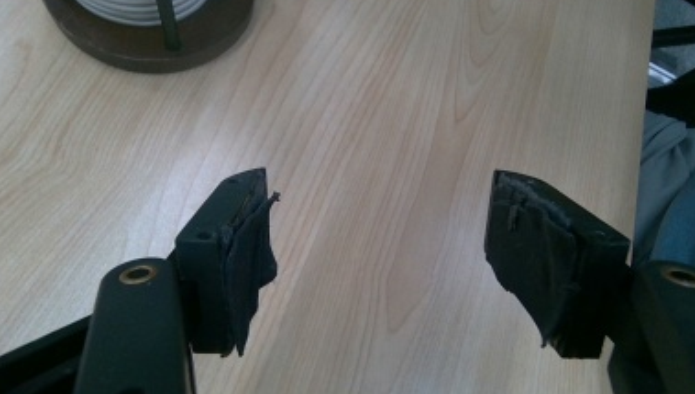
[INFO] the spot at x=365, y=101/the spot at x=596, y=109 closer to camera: spot at x=365, y=101
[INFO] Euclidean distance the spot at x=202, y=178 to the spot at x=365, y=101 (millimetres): 100
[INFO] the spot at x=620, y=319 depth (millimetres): 71
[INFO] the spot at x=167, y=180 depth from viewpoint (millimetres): 188
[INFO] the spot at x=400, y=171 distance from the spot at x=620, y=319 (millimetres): 154
